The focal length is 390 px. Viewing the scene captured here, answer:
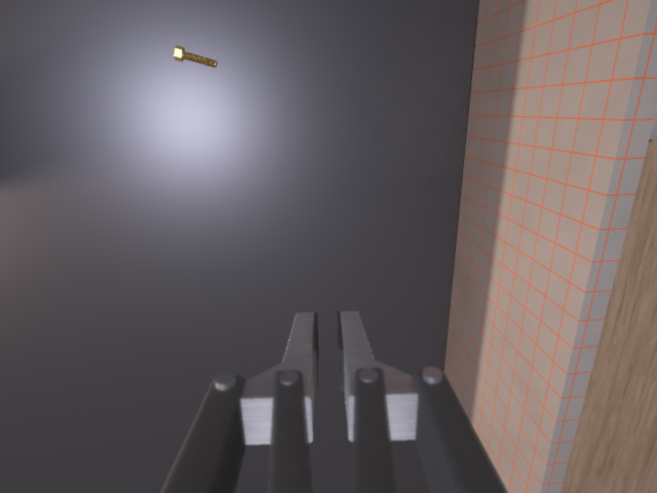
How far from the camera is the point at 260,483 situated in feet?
1.52

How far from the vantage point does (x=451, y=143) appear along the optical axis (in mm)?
348

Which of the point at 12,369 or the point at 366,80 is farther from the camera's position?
the point at 12,369

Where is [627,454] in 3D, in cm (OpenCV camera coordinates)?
(121.7, 84.6, 156.9)

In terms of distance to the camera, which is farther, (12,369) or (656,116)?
(12,369)

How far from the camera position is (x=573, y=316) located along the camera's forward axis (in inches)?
11.46

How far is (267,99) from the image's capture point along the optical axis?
322 millimetres

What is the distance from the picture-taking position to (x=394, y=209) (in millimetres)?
364

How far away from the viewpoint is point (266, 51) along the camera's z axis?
1.017 feet

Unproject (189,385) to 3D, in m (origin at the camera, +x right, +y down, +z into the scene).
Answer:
(-0.148, 0.148, 0.409)

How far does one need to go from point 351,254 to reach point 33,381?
1.140 feet

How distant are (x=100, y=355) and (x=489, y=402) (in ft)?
1.37

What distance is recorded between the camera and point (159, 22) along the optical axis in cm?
29.7

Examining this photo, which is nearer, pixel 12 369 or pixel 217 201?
pixel 217 201

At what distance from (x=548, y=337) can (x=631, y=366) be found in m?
1.48

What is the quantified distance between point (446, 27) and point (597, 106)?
0.437ft

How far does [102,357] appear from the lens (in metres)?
0.39
